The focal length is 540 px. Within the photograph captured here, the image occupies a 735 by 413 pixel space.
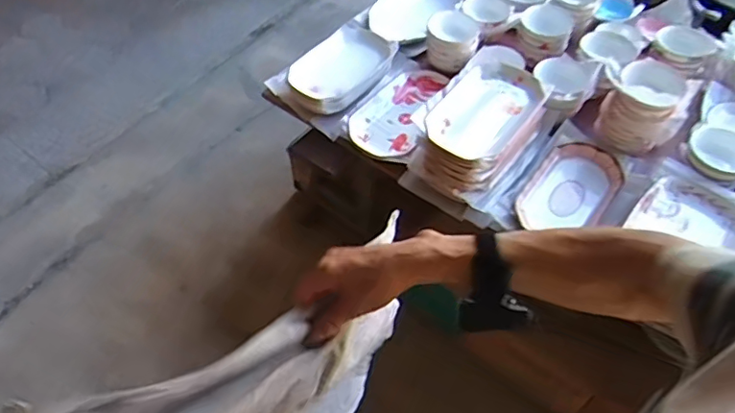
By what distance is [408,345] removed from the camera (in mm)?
1623

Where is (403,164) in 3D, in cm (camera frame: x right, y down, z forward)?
(8.2, -9.5, 123.3)

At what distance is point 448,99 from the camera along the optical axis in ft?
3.862

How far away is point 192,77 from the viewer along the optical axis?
2.134 m

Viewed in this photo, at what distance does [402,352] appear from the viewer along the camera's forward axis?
5.340 feet

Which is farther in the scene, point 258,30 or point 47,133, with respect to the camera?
point 258,30

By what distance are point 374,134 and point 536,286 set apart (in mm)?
848

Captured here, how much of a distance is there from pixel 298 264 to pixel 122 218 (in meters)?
0.596

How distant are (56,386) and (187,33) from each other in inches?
55.98

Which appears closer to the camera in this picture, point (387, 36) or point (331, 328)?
point (331, 328)

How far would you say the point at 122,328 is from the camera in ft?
5.123

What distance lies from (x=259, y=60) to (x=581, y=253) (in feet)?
6.527

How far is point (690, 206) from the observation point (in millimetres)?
1107

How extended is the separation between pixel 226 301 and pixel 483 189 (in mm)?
922

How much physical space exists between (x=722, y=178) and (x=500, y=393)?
823 millimetres

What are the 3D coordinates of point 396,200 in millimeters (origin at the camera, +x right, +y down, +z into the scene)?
(78, -17, 1447)

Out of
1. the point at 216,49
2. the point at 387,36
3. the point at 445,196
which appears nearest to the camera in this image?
the point at 445,196

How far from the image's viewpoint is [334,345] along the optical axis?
1.805ft

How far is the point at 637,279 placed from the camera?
455 millimetres

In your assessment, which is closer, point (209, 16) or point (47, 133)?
point (47, 133)

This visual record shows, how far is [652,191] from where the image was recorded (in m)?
1.128

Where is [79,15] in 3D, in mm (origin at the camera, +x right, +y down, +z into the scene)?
(-1253, -828, 2356)

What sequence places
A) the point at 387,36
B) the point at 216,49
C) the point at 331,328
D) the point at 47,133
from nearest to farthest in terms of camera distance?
the point at 331,328 < the point at 387,36 < the point at 47,133 < the point at 216,49
